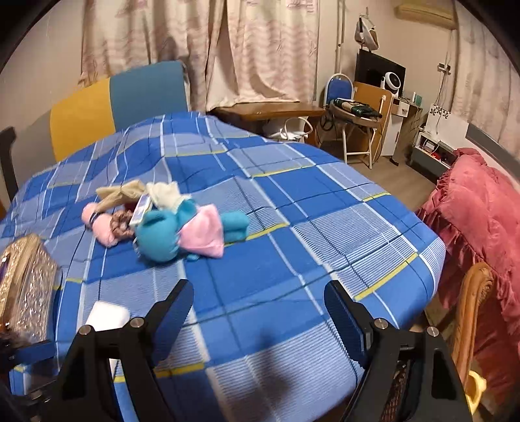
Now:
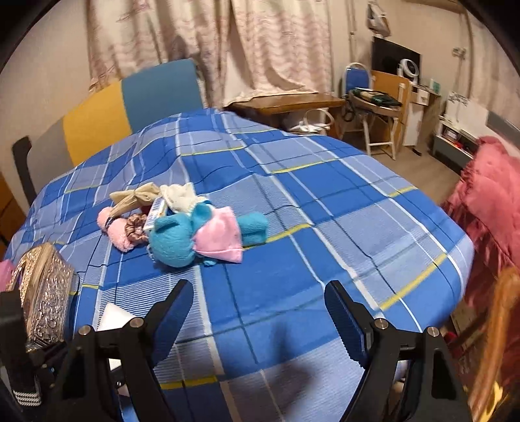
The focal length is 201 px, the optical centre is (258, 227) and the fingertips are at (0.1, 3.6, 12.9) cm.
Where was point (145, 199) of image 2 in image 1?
[130, 196]
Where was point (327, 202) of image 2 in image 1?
[304, 204]
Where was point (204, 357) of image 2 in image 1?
[190, 345]
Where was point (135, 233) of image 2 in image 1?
[120, 229]
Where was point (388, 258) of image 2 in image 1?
[361, 256]
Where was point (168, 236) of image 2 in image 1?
[155, 230]
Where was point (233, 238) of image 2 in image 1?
[215, 234]
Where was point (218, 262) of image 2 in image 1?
[201, 257]
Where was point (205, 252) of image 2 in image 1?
[188, 247]
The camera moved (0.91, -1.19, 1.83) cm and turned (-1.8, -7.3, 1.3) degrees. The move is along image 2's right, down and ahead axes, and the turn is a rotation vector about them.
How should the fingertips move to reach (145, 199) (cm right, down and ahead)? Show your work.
Same point in image 1: (130, 196)
Lens distortion: too large to triangulate
Estimated depth ≈ 29.3 cm
Right of the camera ≈ -18.8 cm
Down from the camera ≈ -4.6 cm
From the fingertips = (right, down, depth) − fingertips = (-18.8, -4.6, 29.3) − (0.1, 3.6, 12.9) = (-18.9, -8.2, 16.4) cm
Would closing now pinch that exact spot? no
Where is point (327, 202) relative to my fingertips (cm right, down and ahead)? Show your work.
Same point in image 1: (304, 204)
Lens distortion: small
Corrected for the turn = (304, 204) rotated by (1.8, 7.3, -1.3) degrees = (332, 195)
Shift in y = 195 − 202 = -7 px, too small to triangulate
Estimated depth ≈ 32.5 cm
Right of the camera ≈ 11.8 cm
Down from the camera ≈ -4.3 cm
From the fingertips = (right, down, depth) − fingertips = (11.8, -4.3, 32.5) − (0.1, 3.6, 12.9) = (11.7, -7.9, 19.6) cm
Would closing now pinch that exact spot? no
